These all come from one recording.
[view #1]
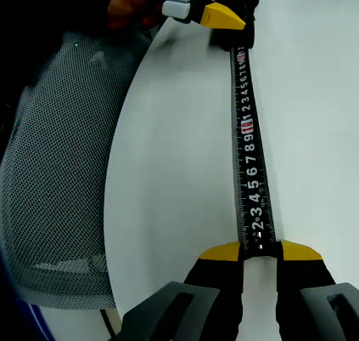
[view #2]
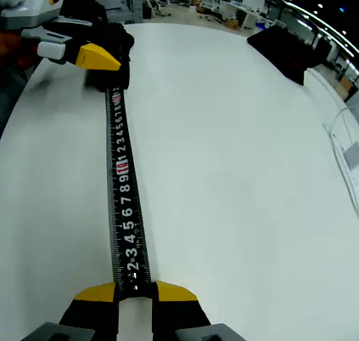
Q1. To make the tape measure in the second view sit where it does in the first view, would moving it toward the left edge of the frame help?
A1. No

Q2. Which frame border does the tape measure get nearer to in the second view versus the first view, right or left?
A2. Left

